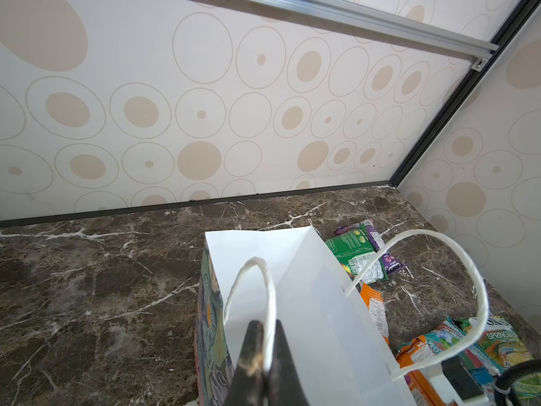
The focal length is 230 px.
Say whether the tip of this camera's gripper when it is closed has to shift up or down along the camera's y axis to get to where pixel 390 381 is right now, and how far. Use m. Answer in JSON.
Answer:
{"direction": "down", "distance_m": 0.083}

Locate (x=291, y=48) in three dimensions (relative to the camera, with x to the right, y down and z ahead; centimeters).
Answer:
(4.1, -28.7, 45.1)

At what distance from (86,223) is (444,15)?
35.71 inches

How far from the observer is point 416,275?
59.9 cm

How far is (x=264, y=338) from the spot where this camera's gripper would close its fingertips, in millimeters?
17

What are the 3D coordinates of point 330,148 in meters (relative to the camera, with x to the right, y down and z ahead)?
(0.181, -0.155, 0.691)

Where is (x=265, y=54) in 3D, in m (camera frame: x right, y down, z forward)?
(-0.010, -0.270, 0.443)

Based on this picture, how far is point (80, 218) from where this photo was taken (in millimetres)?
478

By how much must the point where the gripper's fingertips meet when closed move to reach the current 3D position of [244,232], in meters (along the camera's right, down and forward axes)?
(-0.022, -0.023, 0.128)

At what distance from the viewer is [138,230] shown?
0.489m

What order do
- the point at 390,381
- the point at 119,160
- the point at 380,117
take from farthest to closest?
1. the point at 380,117
2. the point at 119,160
3. the point at 390,381

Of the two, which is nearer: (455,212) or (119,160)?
(119,160)

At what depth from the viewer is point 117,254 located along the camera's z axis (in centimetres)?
44.4

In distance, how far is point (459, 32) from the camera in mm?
574

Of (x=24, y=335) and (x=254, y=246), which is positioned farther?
(x=24, y=335)

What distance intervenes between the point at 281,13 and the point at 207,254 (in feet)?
1.364

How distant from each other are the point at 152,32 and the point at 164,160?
23.3 cm

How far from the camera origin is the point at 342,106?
601mm

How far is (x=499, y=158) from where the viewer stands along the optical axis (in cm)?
66.1

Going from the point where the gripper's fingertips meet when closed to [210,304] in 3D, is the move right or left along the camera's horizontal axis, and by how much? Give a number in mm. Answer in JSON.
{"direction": "left", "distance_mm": 51}

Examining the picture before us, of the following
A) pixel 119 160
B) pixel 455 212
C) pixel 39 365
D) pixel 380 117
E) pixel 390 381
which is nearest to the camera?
pixel 390 381

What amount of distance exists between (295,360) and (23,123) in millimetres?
545

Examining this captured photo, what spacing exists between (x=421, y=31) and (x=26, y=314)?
899mm

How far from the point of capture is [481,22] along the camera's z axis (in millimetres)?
583

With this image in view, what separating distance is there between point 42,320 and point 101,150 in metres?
0.288

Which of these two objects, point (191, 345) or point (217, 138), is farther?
point (217, 138)

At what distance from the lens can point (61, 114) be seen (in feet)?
1.233
